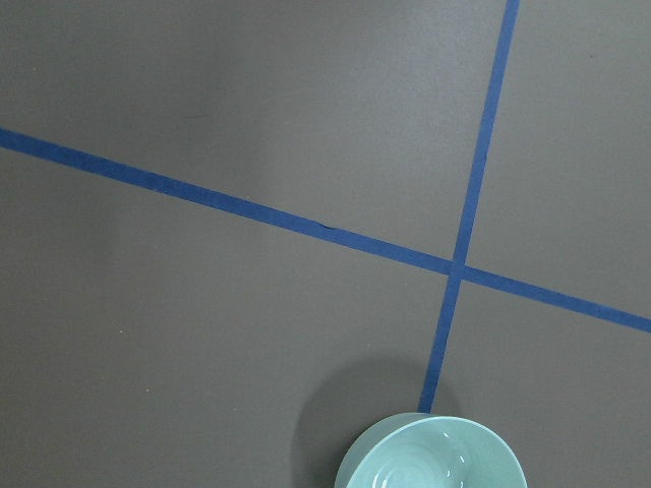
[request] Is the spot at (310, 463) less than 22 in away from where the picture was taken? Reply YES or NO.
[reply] YES
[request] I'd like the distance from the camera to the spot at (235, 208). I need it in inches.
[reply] It's 11.4 in away.
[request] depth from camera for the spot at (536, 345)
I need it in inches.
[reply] Close to 13.2 in.
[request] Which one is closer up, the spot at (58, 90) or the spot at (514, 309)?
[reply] The closer one is the spot at (58, 90).
